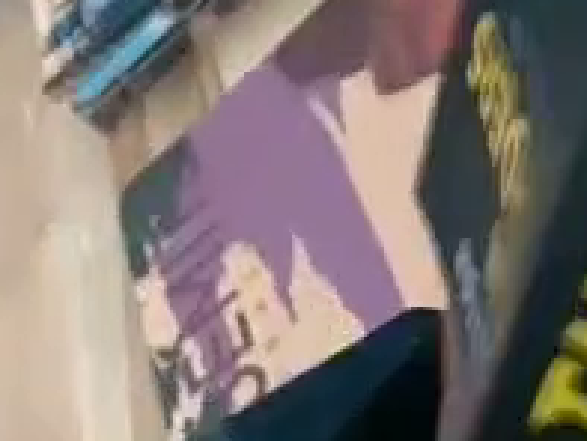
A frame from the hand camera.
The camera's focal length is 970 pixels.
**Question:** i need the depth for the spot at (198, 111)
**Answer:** About 13.2 in from the camera.

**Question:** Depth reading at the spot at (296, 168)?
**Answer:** Roughly 11.0 in from the viewpoint.

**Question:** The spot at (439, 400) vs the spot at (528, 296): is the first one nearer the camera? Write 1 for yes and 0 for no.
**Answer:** 0

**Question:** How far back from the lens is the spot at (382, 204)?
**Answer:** I'd say 9.6 in.

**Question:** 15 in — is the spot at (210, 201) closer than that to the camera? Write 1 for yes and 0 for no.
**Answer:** 1

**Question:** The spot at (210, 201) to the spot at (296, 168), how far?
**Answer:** Straight line: 1.5 in.

